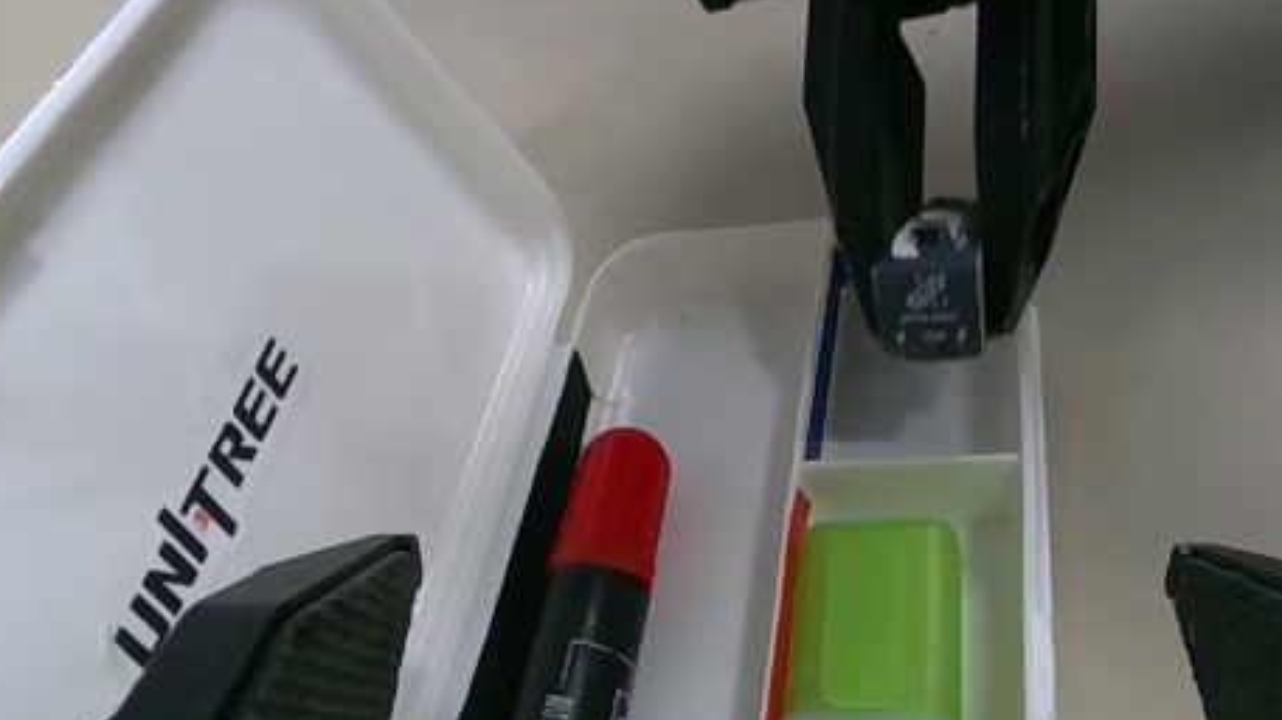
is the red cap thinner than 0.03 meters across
yes
